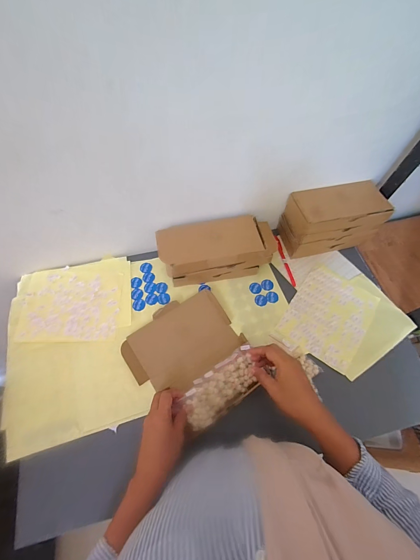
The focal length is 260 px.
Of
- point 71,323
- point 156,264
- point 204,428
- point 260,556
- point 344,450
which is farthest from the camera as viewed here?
point 156,264

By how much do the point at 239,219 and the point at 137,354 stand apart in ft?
1.167

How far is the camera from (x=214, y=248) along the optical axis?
0.547 m

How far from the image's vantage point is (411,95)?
1.501 ft

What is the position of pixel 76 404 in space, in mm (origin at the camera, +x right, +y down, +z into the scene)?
(-244, 228, 479)

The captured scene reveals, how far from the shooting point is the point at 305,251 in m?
0.619

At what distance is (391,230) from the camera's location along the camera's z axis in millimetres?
729

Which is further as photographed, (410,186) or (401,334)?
(410,186)

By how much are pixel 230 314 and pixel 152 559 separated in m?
0.416

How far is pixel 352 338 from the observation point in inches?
21.90

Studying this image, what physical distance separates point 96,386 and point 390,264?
0.756m

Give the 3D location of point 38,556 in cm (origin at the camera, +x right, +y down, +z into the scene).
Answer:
(-56.8, 91.2, 86.7)

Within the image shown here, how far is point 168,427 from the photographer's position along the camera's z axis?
15.70 inches

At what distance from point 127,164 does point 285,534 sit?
816mm

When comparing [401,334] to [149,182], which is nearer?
[401,334]

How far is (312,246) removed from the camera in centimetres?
61.2

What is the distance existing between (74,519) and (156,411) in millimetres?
247

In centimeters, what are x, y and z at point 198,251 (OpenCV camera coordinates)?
(-2.4, -5.8, 54.2)

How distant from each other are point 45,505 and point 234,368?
0.379 metres

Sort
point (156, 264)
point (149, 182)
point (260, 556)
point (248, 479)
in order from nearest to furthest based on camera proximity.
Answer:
point (260, 556)
point (248, 479)
point (156, 264)
point (149, 182)

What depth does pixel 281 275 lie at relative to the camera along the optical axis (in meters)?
0.617

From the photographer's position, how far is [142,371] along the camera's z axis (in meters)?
0.504

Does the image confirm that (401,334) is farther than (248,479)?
Yes
